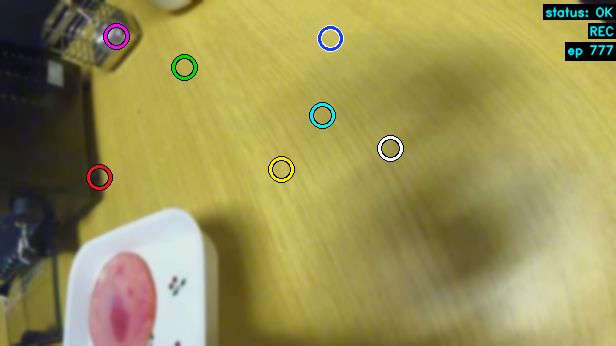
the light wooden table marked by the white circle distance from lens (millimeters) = 207
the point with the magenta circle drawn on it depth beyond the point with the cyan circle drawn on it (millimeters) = 110
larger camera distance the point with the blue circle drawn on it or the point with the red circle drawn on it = point with the red circle drawn on it
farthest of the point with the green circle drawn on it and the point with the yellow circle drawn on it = point with the green circle drawn on it
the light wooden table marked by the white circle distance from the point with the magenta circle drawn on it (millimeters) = 350
